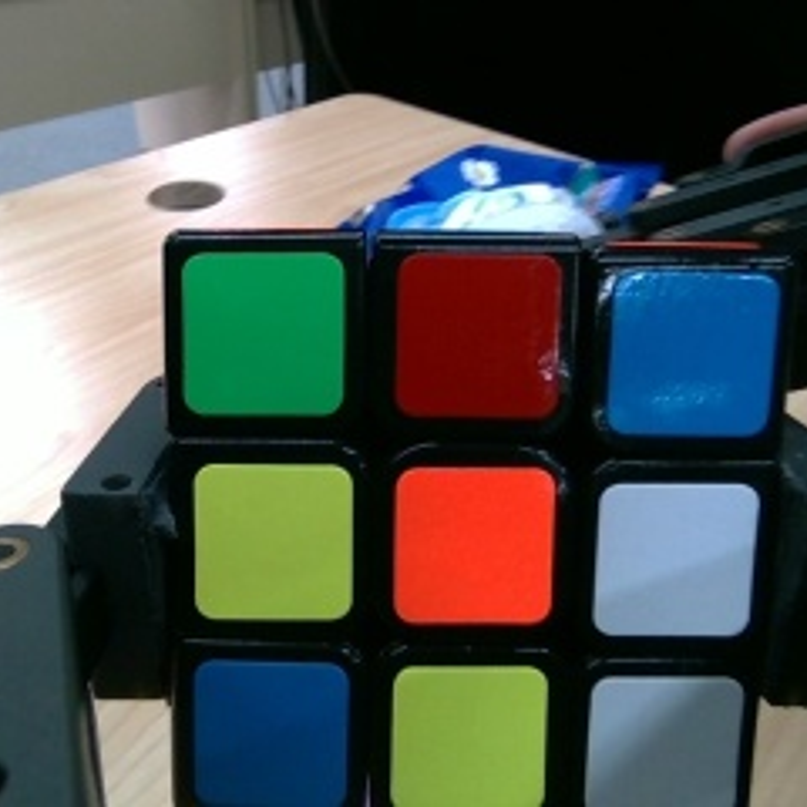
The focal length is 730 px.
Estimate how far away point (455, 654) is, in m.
0.08
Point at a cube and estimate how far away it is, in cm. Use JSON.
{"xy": [475, 519], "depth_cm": 7.4}
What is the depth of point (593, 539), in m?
0.07
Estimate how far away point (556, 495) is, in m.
0.07
